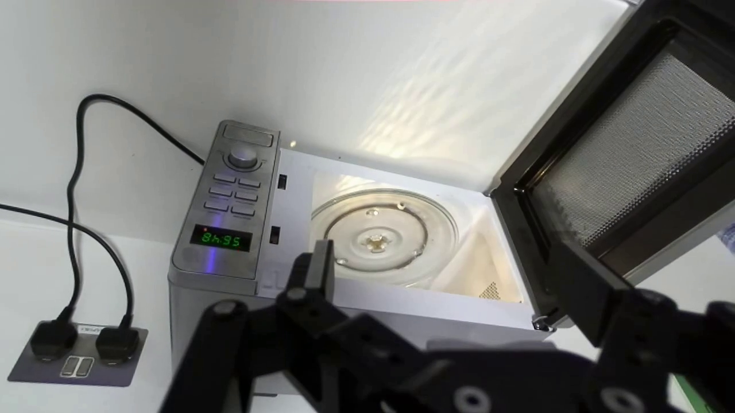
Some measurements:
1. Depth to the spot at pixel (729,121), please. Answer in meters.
0.342
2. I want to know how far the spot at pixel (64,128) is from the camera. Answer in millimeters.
524
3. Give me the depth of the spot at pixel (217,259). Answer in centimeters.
36.6
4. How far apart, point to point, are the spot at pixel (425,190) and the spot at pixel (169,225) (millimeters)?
434
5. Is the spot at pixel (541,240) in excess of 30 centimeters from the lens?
yes
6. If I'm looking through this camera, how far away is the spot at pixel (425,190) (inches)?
23.3
